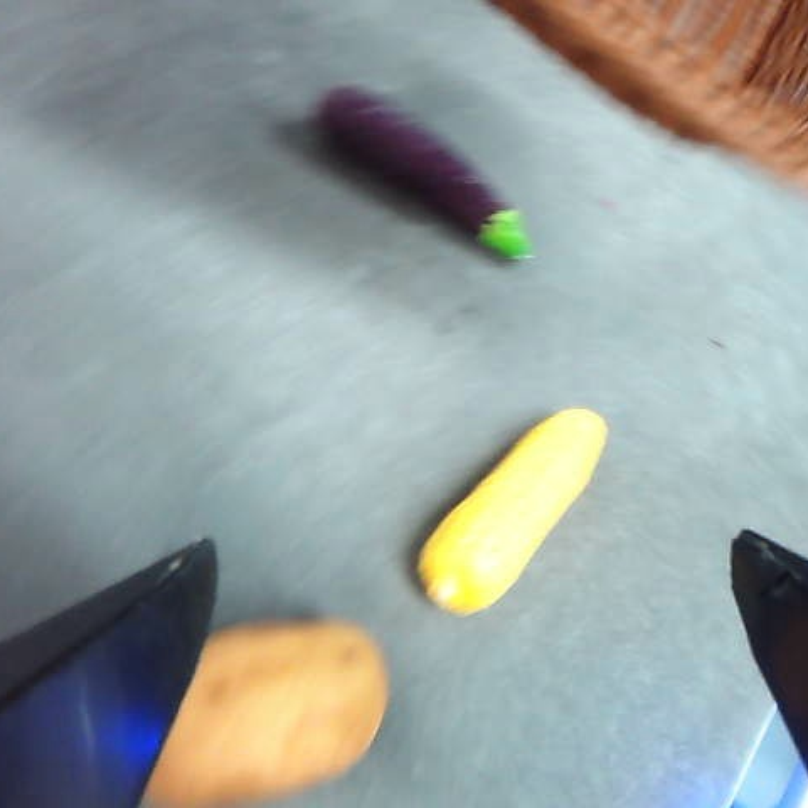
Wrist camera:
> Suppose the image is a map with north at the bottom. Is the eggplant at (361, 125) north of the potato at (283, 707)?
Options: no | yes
no
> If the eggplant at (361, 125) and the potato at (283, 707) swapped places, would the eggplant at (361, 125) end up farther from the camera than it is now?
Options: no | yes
no
